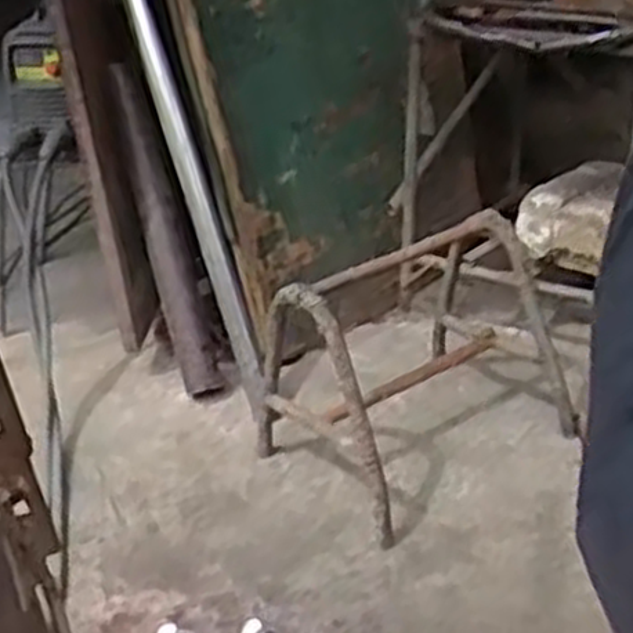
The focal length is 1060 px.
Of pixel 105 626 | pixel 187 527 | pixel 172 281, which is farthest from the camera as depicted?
pixel 172 281

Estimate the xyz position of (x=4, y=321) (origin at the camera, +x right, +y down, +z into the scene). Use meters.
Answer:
(-0.554, 0.007, 1.949)

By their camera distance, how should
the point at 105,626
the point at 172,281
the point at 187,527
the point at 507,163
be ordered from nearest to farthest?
the point at 105,626 < the point at 187,527 < the point at 172,281 < the point at 507,163

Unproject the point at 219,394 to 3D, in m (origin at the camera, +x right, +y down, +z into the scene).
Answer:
(-0.150, 0.121, 1.676)

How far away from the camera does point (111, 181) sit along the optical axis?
5.311 ft

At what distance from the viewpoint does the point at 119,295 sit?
5.645ft

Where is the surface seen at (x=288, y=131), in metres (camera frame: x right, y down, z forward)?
(-0.046, -0.300, 1.723)

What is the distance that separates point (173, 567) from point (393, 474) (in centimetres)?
31.8

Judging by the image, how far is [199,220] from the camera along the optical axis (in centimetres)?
161.0

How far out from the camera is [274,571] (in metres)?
1.327

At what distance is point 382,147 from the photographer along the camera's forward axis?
1.867m

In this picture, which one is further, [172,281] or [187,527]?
[172,281]

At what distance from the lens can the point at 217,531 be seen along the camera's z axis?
1.445 meters

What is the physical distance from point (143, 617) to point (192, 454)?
33.5cm

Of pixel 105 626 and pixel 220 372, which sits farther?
pixel 220 372

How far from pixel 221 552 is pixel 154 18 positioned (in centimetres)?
76.8

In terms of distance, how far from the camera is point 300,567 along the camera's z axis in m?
1.320

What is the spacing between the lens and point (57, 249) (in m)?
2.236

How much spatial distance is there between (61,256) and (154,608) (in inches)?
42.81

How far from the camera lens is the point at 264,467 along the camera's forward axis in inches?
60.36

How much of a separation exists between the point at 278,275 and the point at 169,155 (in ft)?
0.896

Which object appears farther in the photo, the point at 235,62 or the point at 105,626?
the point at 235,62

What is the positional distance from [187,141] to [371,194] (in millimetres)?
414
